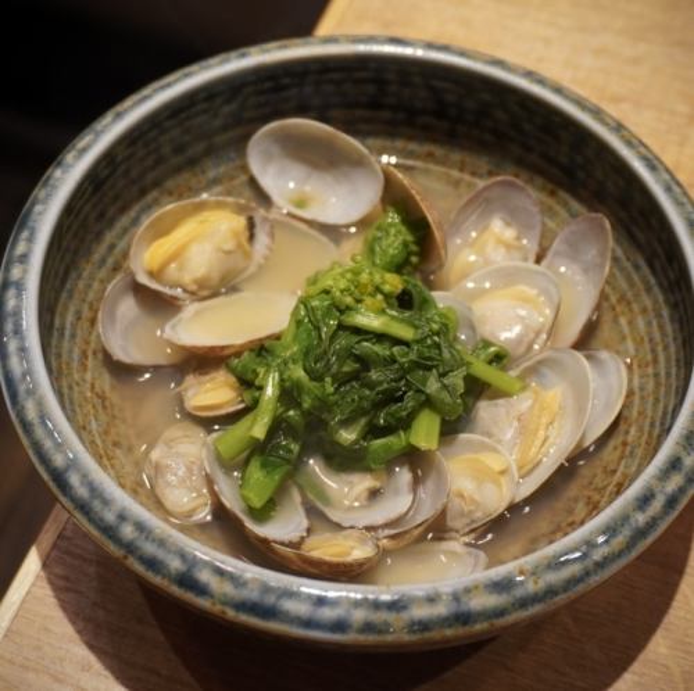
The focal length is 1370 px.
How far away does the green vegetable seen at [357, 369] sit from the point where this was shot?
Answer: In this image, the depth of the green vegetable seen at [357, 369] is roughly 0.361 m.
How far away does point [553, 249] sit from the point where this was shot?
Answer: In this image, the depth of point [553, 249] is roughly 0.406 m.
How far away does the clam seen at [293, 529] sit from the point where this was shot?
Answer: In this image, the depth of the clam seen at [293, 529] is roughly 0.351 m.
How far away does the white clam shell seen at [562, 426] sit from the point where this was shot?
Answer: In this image, the depth of the white clam shell seen at [562, 426] is roughly 0.373 m.
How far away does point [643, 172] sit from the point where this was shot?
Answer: In this image, the depth of point [643, 172] is roughly 0.381 m.
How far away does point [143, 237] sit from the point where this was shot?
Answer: In this image, the depth of point [143, 237] is roughly 0.398 m.
